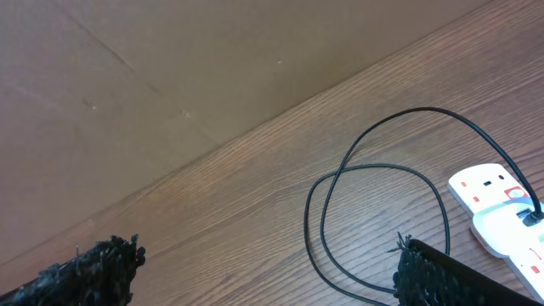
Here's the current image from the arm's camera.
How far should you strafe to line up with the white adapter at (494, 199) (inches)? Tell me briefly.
Something like 10.6 in right.

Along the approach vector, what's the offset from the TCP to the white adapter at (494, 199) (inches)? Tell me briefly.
About 8.1 in.

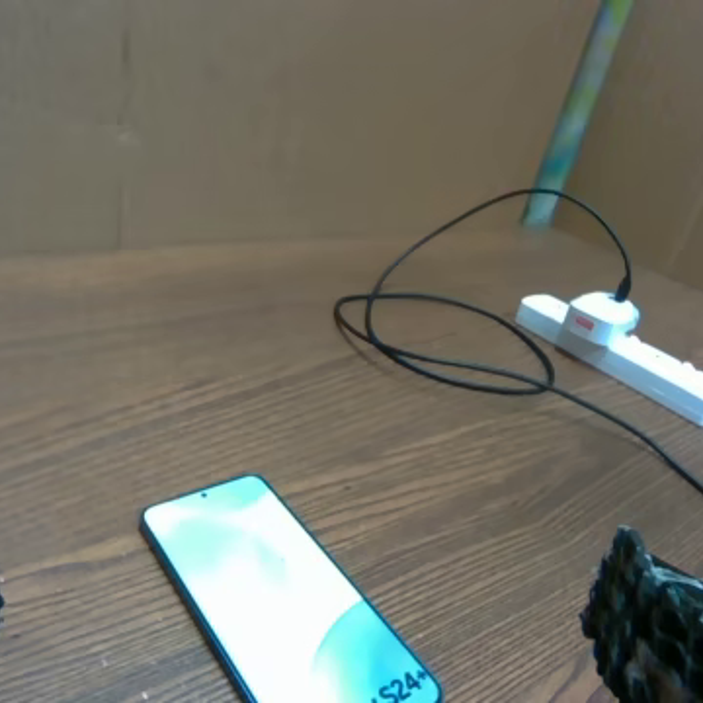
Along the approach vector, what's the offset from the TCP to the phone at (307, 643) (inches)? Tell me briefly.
About 4.9 in.

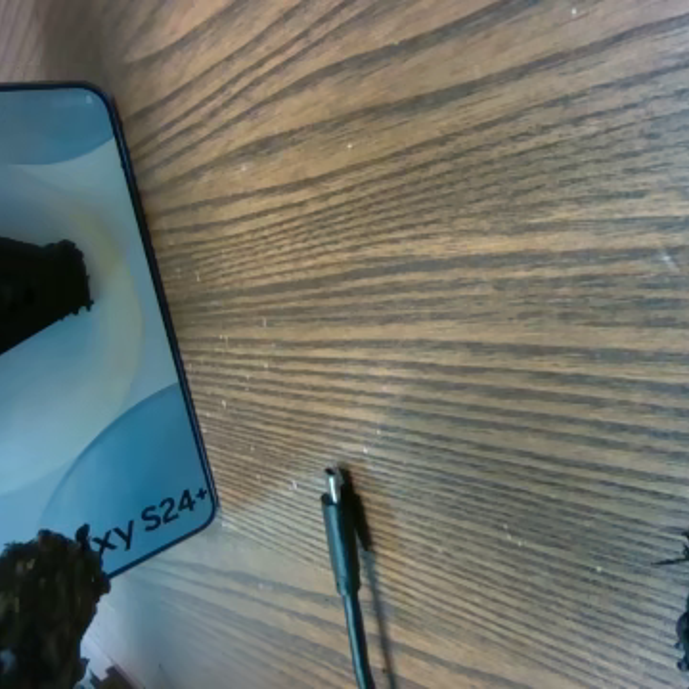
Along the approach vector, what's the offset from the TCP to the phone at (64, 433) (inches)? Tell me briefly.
About 3.6 in.

